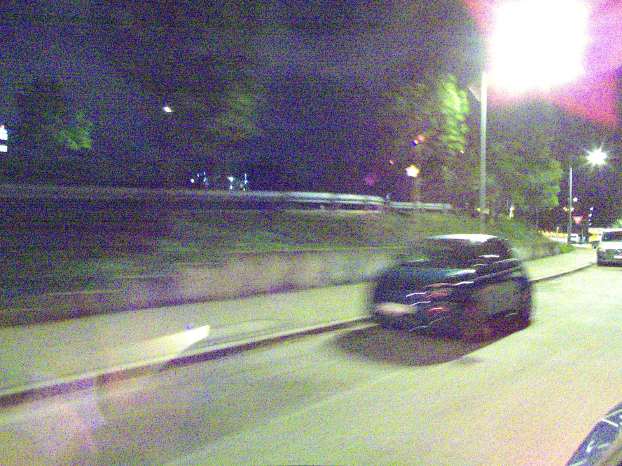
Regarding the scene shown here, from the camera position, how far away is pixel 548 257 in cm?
2191

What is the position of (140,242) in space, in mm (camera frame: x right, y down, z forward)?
(-3527, 197, 7919)

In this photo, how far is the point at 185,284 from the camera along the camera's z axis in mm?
7141

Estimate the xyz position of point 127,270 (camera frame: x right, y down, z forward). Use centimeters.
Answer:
(-327, 64, 681)

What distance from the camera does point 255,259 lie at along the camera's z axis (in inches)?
323

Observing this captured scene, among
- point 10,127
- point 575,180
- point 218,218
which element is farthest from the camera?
point 575,180

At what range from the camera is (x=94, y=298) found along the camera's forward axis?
6.12 meters

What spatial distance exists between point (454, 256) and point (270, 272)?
3824 mm

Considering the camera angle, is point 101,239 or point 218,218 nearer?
point 101,239

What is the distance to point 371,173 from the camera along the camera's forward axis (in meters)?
65.6

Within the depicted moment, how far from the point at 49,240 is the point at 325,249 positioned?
591cm

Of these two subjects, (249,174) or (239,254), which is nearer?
(239,254)

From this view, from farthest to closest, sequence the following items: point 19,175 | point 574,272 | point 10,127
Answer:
point 10,127
point 574,272
point 19,175

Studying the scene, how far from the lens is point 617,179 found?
202 feet

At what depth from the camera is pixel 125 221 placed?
8.84 m

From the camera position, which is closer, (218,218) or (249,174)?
(218,218)

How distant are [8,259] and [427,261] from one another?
7143 mm

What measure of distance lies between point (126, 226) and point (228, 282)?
2843 millimetres

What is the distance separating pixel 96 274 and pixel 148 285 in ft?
2.82

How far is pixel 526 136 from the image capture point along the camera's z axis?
22363 millimetres

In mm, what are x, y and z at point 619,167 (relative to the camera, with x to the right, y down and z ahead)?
(47906, -9755, 60879)

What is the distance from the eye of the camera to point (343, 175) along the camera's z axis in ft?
226

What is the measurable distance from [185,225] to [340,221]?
5.08 metres
